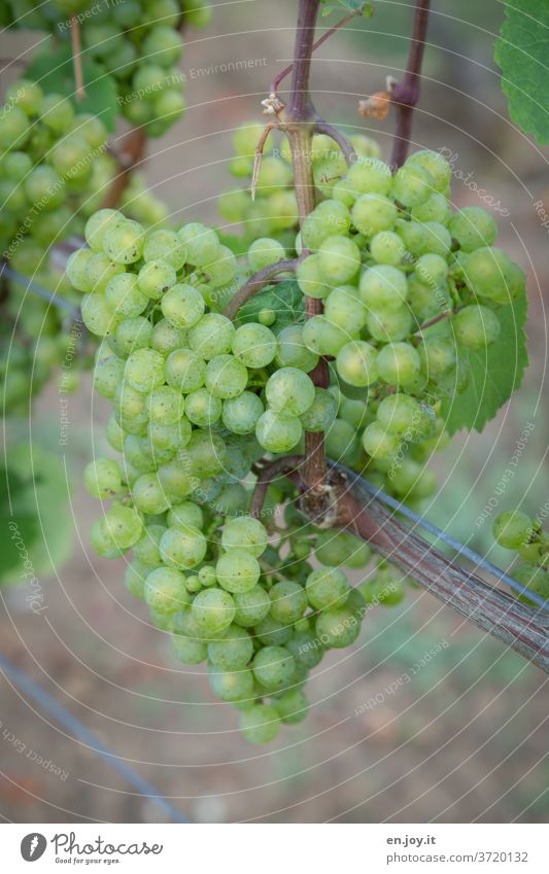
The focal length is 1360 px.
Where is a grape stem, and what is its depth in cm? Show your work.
Location: (77, 57)
Opposite edges: (73, 15), (80, 99)
Apparent span = sqrt((80 - 73)^2 + (99 - 15)^2) = 84 px
Real span: about 3.1 cm
Depth = focal length * real span / apparent span = 1360 * 3.1 / 84 = 50.2 cm
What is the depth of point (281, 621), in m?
0.41
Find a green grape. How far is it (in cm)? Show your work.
Location: (490, 274)
Opposite edges: (472, 252), (511, 299)
Apparent span = sqrt((511 - 472)^2 + (299 - 252)^2) = 61 px
Real span: about 1.6 cm
Depth = focal length * real span / apparent span = 1360 * 1.6 / 61 = 35.7 cm
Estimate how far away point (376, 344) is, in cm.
36.3
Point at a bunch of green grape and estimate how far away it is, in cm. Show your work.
Location: (204, 465)
Opposite edges: (134, 222), (286, 721)
Apparent span = sqrt((286 - 134)^2 + (721 - 222)^2) = 522 px
Real span: about 15.3 cm
Depth = focal length * real span / apparent span = 1360 * 15.3 / 522 = 39.9 cm
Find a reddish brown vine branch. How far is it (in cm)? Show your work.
Location: (314, 48)
Opposite edges: (270, 89), (359, 9)
Apparent span = sqrt((359 - 270)^2 + (89 - 9)^2) = 120 px
Real span: about 3.3 cm
Depth = focal length * real span / apparent span = 1360 * 3.3 / 120 = 37.4 cm
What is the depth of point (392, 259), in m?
0.35
